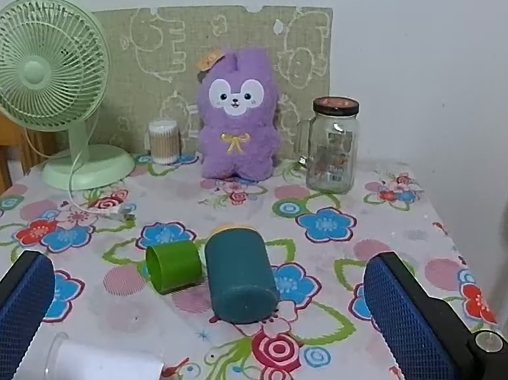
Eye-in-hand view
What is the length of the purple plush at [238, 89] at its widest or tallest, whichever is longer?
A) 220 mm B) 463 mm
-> A) 220 mm
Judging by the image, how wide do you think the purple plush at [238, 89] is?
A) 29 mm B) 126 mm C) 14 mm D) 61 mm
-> B) 126 mm
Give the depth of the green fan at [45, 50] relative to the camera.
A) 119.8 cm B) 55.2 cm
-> B) 55.2 cm
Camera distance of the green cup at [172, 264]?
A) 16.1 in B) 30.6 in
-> A) 16.1 in
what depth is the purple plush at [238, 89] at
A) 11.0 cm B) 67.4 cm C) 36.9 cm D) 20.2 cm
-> B) 67.4 cm
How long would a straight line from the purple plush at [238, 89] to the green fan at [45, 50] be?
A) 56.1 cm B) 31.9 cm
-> B) 31.9 cm
